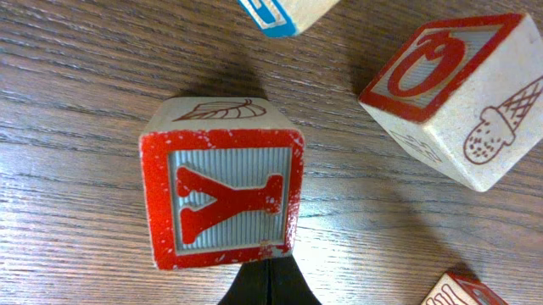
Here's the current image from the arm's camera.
> What distance separates the surface at (331, 146) from the camera? (Unit: cm)
9.0
> What's the camera depth reading for the surface at (295, 291)? (Unit: cm)
6.1
> How much distance separates the camera from the surface at (13, 133)? (Unit: cm)
6.8
> What is the distance between the camera and the surface at (132, 63)? (Unit: cm)
6.9
> is the surface at (464, 170) behind the surface at (326, 208) depth-wise
Write 1 for yes and 0 for no.
0
> Give me the depth of the surface at (271, 116). (Unit: cm)
5.9
